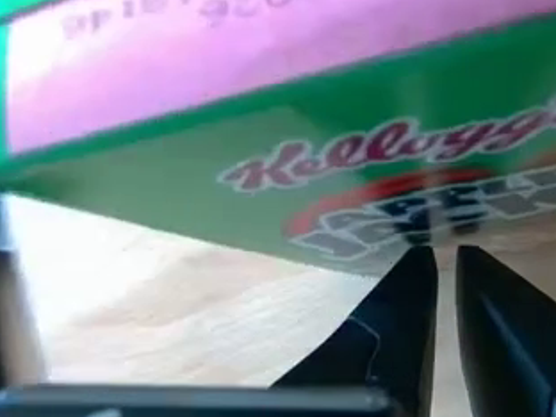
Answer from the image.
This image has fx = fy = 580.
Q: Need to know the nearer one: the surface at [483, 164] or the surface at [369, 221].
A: the surface at [483, 164]
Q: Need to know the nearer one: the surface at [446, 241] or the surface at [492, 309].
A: the surface at [492, 309]
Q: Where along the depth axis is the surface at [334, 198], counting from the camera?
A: about 7.1 centimeters
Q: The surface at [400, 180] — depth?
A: about 6.6 centimeters
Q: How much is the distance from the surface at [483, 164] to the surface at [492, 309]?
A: about 2.3 centimeters
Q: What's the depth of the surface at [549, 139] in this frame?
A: about 5.6 centimeters
